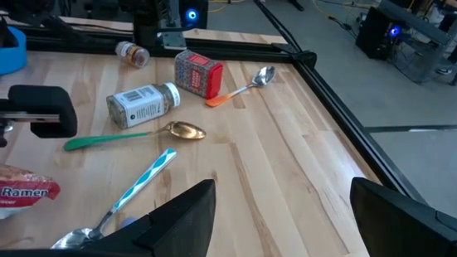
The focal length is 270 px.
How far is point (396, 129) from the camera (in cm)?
227.3
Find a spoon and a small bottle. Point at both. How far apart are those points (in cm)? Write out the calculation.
Spoon: pixel (264, 75), depth ≈ 60.1 cm
Small bottle: pixel (138, 104), depth ≈ 42.0 cm
Offset in the image plane ≈ 21.6 cm
Depth offset = 60.1 - 42.0 = 18.1 cm
Total distance = sqrt(offset in the image plane^2 + depth offset^2) = sqrt(21.6^2 + 18.1^2) = 28.2 cm
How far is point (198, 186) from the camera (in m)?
0.096
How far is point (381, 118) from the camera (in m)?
2.358
